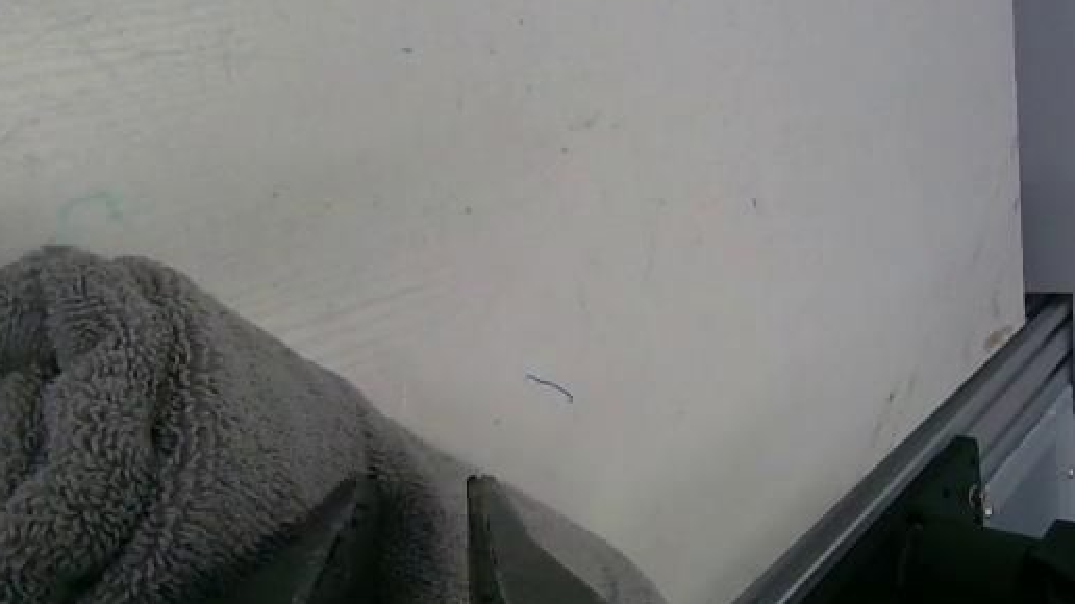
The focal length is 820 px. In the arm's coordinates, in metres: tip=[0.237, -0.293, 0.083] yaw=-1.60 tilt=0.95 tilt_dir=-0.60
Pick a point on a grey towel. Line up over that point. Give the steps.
Grey towel: at (78, 446)
Where the gripper would land: (417, 485)
Gap right in the picture ≈ -0.057 m
Gap up in the picture ≈ 0.014 m
Picture right, in the arm's axes = (cos(yaw), sin(yaw)) = (cos(-1.60), sin(-1.60)) = (-0.029, -1.000)
Picture up, in the arm's axes = (-sin(yaw), cos(yaw)) = (1.000, -0.029)
Move = gap right × picture right + gap up × picture up = -0.057 × (-0.029, -1.000) + 0.014 × (1.000, -0.029) = (0.016, 0.057) m
Target = tip + move = (0.237, -0.293) + (0.016, 0.057) = (0.253, -0.236) m
Distance to move = √(0.016² + 0.057²) = 0.059 m
Lined up already (within 0.02 m)? 0.059 ≥ 0.02, so no
